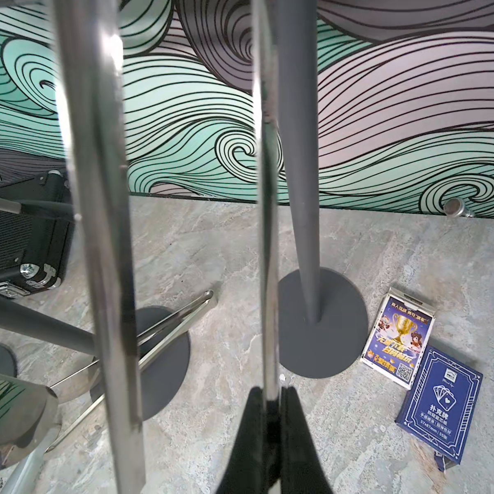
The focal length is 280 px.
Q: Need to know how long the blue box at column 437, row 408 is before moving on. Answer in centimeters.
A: ~9.0 centimeters
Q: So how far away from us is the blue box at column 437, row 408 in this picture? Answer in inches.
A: ~11.8 inches
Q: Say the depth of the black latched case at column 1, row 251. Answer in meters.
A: ~0.433 meters
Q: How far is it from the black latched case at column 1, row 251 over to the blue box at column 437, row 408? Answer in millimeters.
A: ~636 millimeters
